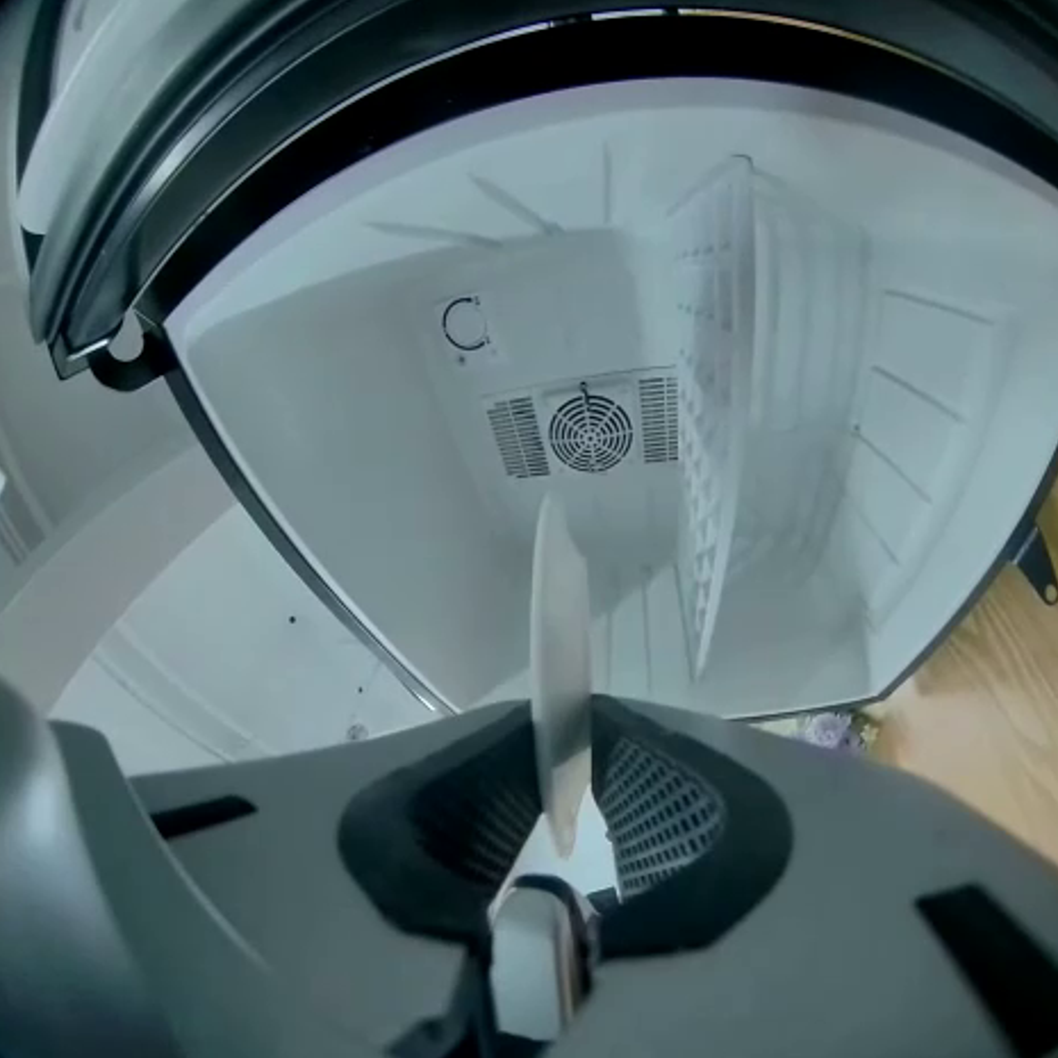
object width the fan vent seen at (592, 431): 7.7 centimeters
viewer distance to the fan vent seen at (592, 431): 31.8 centimeters
